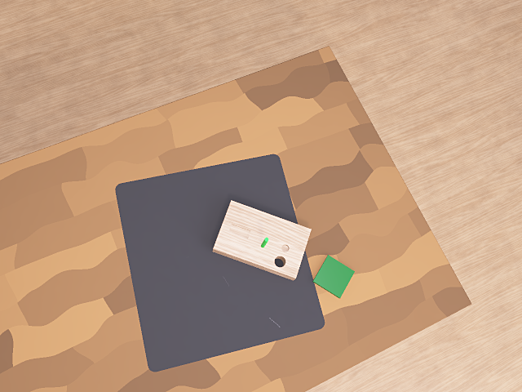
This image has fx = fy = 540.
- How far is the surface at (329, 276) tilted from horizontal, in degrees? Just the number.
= 0
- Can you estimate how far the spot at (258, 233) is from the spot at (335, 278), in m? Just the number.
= 0.151
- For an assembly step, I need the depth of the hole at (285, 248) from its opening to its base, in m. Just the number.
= 0.006
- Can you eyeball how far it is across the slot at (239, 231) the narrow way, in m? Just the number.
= 0.015
